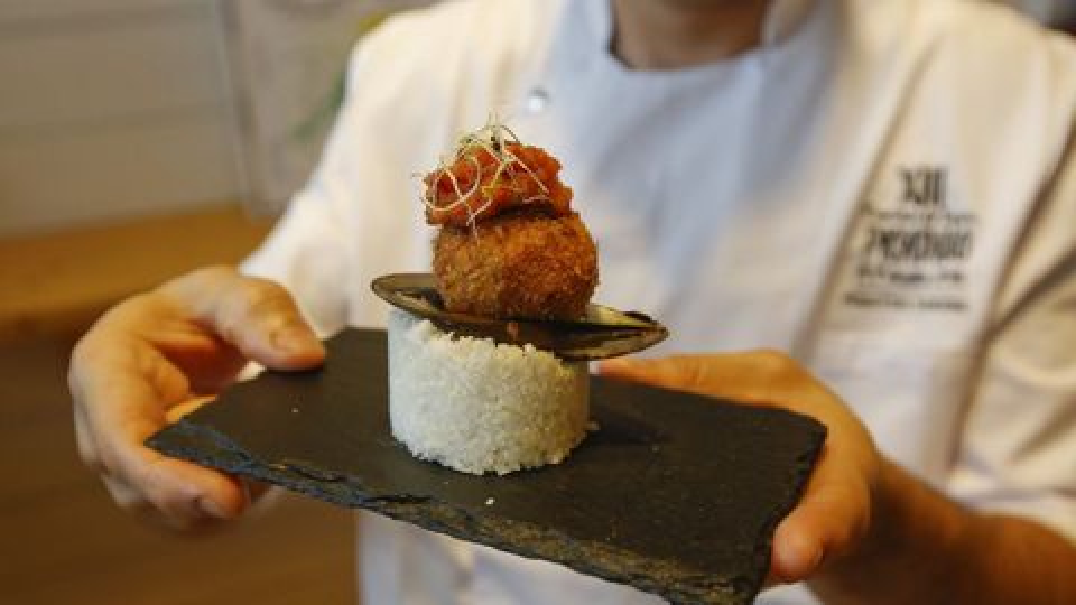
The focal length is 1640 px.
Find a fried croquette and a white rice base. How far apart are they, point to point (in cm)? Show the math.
Fried croquette: at (516, 267), depth ~ 42.4 cm
White rice base: at (480, 399), depth ~ 43.5 cm
Offset across the image ~ 3.6 cm
Depth offset = 43.5 - 42.4 = 1.1 cm
Total distance = sqrt(offset across the image**2 + depth offset**2) = sqrt(3.6**2 + 1.1**2) = 3.8 cm
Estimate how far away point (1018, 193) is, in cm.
55.2
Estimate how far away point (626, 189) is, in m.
0.581
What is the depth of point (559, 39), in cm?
60.2
